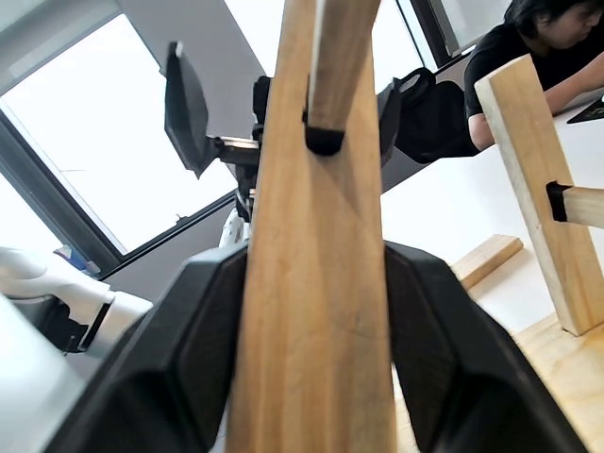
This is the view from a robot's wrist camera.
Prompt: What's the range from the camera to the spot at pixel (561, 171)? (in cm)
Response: approx. 20.6 cm

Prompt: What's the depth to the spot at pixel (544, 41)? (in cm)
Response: approx. 82.5 cm

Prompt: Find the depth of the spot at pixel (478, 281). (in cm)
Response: approx. 36.0 cm

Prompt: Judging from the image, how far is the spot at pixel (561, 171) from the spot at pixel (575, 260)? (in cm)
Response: approx. 6.6 cm

